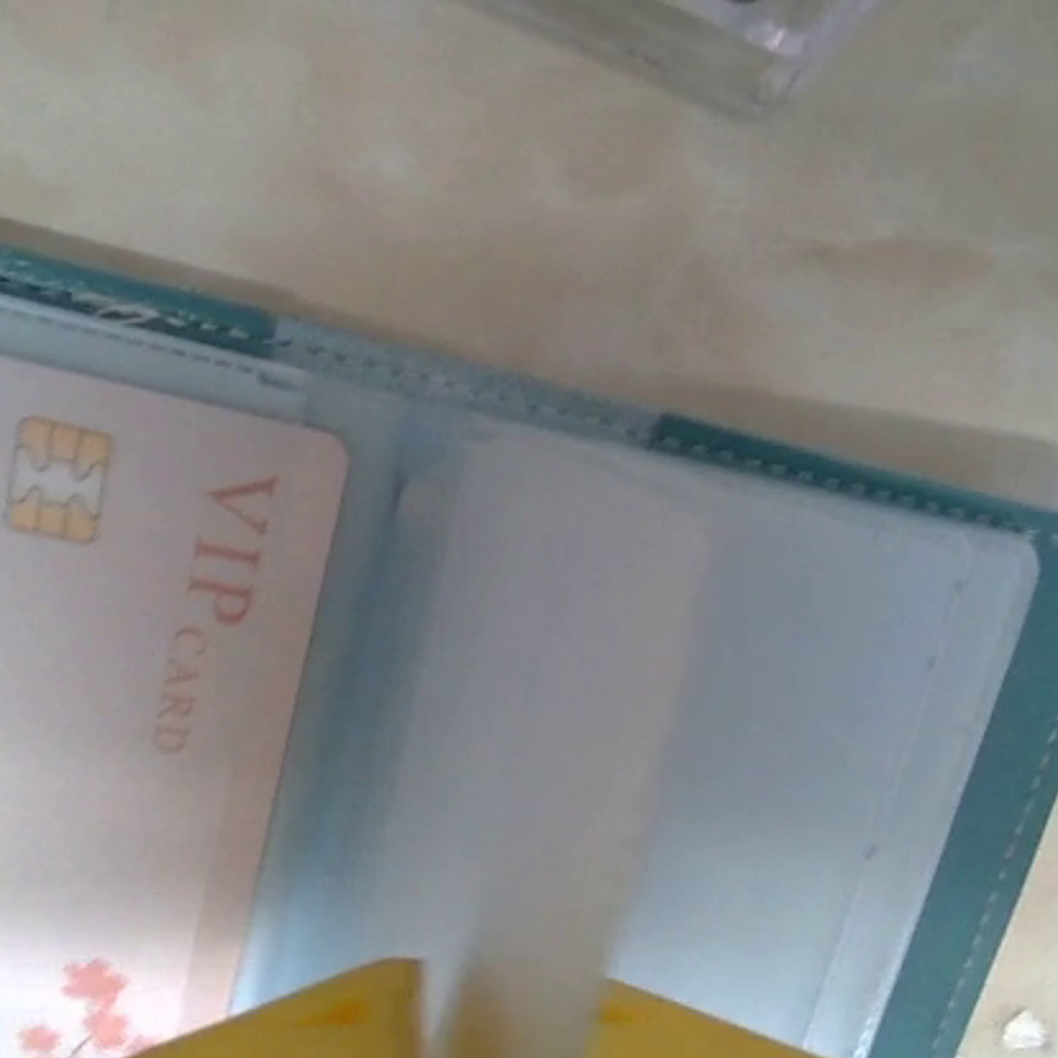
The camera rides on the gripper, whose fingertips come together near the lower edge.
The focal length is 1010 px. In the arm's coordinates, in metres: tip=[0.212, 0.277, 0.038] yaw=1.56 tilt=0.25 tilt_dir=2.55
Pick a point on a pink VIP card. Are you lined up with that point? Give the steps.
Pink VIP card: at (26, 772)
Spot straight below the gripper: (429, 853)
Offset right in the image: about -0.042 m
Offset up in the image: about 0.018 m
Image right, in the arm's axes = (cos(yaw), sin(yaw)) = (cos(1.56), sin(1.56)) = (0.011, 1.000)
Image up, in the arm's axes = (-sin(yaw), cos(yaw)) = (-1.000, 0.011)
Move = offset right * image right + offset up * image up = -0.042 * (0.011, 1.000) + 0.018 * (-1.000, 0.011) = (-0.018, -0.042) m
New position = tip + move = (0.212, 0.277) + (-0.018, -0.042) = (0.194, 0.235) m
Distance to move = sqrt((-0.018)^2 + (-0.042)^2) = 0.046 m
Lined up (within 0.02 m)? 0.046 >= 0.02, so no
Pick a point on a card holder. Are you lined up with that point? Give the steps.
Card holder: at (846, 744)
Spot straight below the gripper: (429, 853)
Offset right in the image: about 0.053 m
Offset up in the image: about 0.012 m
Image right, in the arm's axes = (cos(yaw), sin(yaw)) = (cos(1.56), sin(1.56)) = (0.011, 1.000)
Image up, in the arm's axes = (-sin(yaw), cos(yaw)) = (-1.000, 0.011)
Move = offset right * image right + offset up * image up = 0.053 * (0.011, 1.000) + 0.012 * (-1.000, 0.011) = (-0.011, 0.053) m
New position = tip + move = (0.212, 0.277) + (-0.011, 0.053) = (0.201, 0.330) m
Distance to move = sqrt((-0.011)^2 + 0.053^2) = 0.054 m
Lined up (within 0.02 m)? 0.054 >= 0.02, so no
